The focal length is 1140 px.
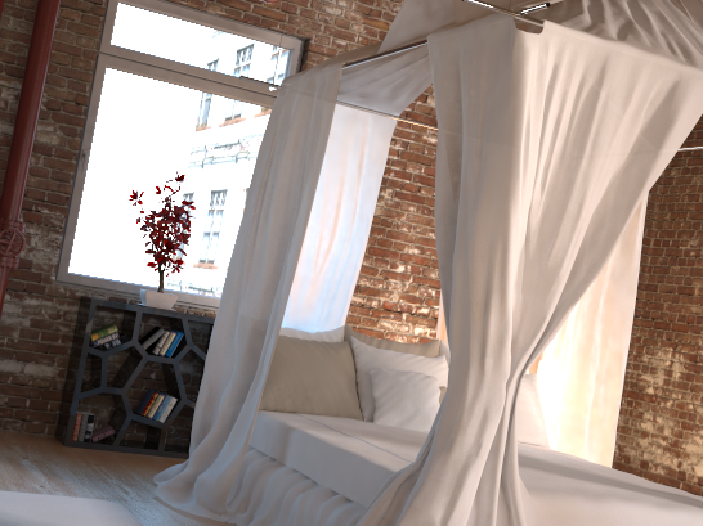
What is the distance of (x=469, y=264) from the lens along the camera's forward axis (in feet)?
12.5

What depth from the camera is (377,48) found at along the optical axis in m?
5.18

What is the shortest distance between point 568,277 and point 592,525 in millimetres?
929

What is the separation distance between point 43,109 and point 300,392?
2399mm

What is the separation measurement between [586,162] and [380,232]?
366cm

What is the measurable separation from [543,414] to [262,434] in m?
1.75

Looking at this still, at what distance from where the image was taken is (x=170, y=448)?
678 cm

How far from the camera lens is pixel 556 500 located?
13.4 ft

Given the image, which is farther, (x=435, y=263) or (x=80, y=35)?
(x=435, y=263)

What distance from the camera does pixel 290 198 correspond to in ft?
17.6

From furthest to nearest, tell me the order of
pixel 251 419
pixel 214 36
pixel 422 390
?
pixel 214 36, pixel 422 390, pixel 251 419

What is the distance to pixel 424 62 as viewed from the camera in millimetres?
5705

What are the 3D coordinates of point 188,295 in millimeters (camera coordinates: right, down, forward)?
(-1005, 200, 7031)

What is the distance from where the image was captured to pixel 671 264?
817 cm

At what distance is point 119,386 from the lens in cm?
659

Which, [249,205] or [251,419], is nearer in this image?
[251,419]

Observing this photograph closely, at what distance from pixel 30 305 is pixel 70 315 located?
0.78 feet

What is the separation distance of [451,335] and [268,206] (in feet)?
6.14

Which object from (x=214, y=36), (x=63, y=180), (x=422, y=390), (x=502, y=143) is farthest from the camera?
(x=214, y=36)

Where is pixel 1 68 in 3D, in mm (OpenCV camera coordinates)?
(-1984, -1101, 6461)

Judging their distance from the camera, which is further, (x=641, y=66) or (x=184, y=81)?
(x=184, y=81)

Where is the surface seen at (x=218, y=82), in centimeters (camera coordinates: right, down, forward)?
(-83, -112, 709)

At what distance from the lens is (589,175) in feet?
12.7
